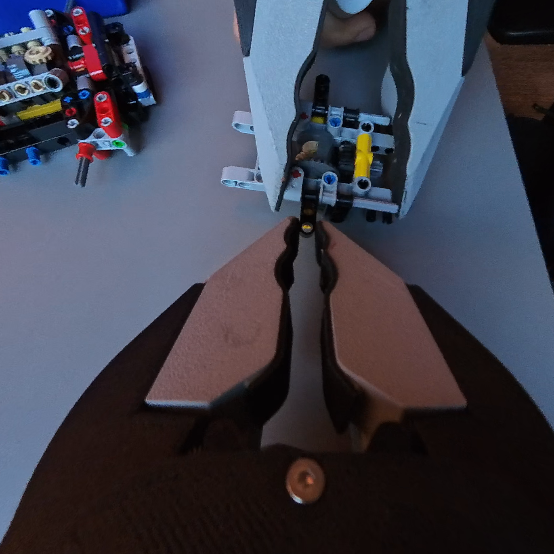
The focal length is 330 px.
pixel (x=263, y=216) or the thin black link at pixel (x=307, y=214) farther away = pixel (x=263, y=216)
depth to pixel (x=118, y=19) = 22 centimetres
